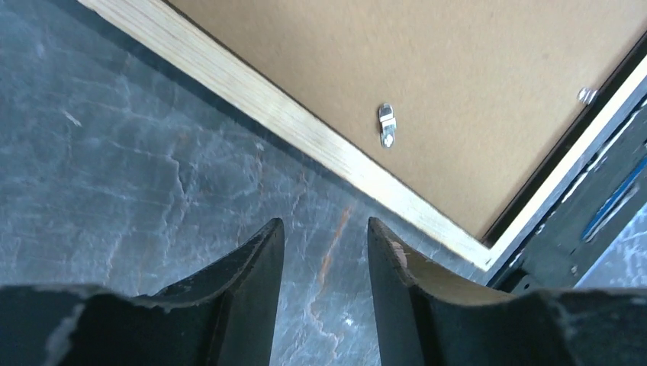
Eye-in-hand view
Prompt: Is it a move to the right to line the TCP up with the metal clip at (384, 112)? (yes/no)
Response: Yes.

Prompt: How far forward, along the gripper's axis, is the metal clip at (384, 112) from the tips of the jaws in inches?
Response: 1.9

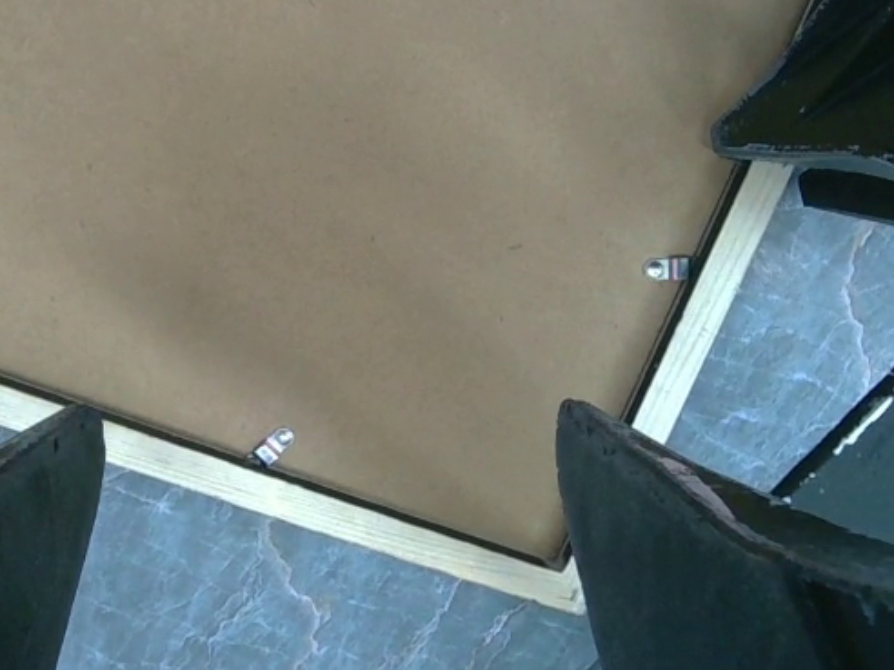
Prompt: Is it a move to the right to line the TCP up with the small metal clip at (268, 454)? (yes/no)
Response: No.

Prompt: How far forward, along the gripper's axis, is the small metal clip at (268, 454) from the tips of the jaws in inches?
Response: 2.9

